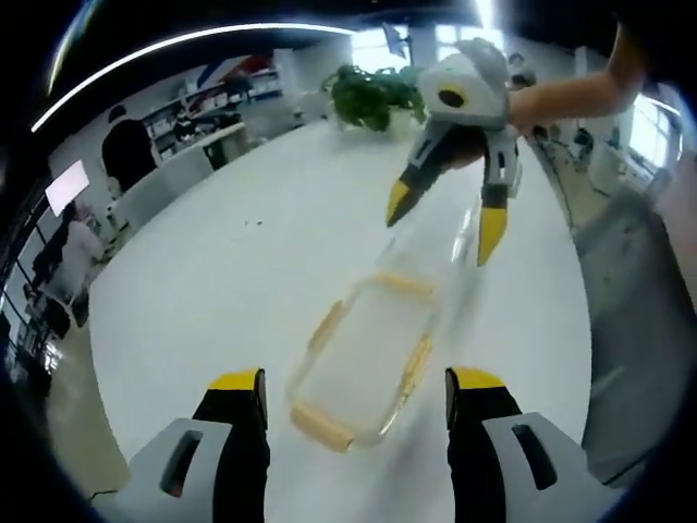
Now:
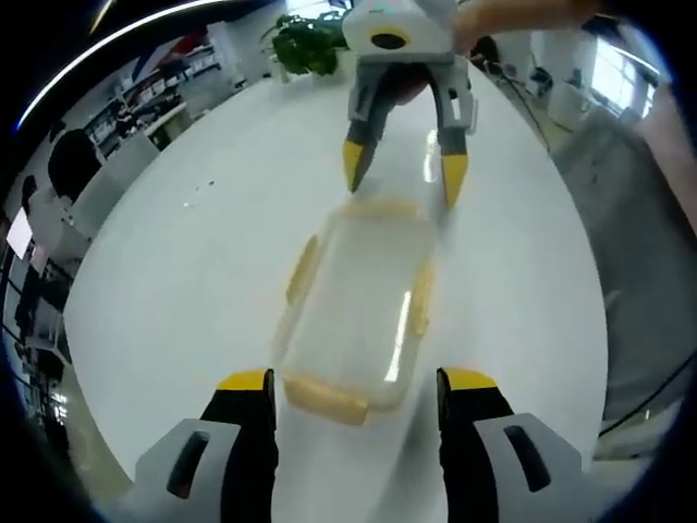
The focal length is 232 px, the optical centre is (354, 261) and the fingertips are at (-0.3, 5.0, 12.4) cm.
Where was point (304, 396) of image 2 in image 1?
[305, 421]
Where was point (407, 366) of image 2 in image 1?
[390, 417]
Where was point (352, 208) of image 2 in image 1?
[377, 278]
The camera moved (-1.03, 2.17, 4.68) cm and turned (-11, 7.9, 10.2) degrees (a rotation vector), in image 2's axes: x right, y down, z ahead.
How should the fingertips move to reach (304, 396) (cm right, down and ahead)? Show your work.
In image 1: (305, 421)
Lens distortion: too large to triangulate
Estimated depth ≈ 14.9 cm
Right of the camera ≈ -3.8 cm
Down from the camera ≈ 10.0 cm
From the fingertips = (right, down, depth) - fingertips = (-3.8, 10.0, 14.9) - (-0.3, 5.0, 12.4) = (-3.5, 5.0, 2.5) cm
Is that point where the fingertips would close? no
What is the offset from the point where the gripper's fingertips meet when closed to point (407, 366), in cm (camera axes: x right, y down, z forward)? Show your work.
In image 1: (390, 417)
Lens distortion: too large to triangulate
Estimated depth ≈ 15.3 cm
Right of the camera ≈ 3.8 cm
Down from the camera ≈ 7.6 cm
From the fingertips = (right, down, depth) - fingertips = (3.8, 7.6, 15.3) - (-0.3, 5.0, 12.4) = (4.1, 2.6, 2.9) cm
Is that point where the fingertips would close? no
